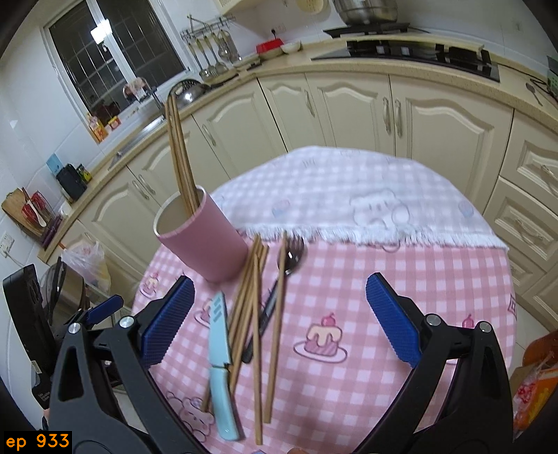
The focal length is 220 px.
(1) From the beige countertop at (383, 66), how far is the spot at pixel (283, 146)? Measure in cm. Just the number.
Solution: 95.4
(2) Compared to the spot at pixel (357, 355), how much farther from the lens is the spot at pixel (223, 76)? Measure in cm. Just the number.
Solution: 114.7
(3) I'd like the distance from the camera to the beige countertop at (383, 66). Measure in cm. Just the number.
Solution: 48.1
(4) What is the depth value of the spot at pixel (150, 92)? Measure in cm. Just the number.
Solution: 104.9
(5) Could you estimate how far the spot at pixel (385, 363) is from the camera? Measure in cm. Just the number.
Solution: 14.8
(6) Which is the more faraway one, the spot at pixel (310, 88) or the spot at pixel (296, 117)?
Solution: spot at pixel (296, 117)
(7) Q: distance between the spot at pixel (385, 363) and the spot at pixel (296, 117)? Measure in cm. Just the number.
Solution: 112.1
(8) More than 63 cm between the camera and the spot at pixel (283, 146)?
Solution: yes
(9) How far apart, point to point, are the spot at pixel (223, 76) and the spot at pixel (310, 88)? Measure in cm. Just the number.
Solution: 86.7
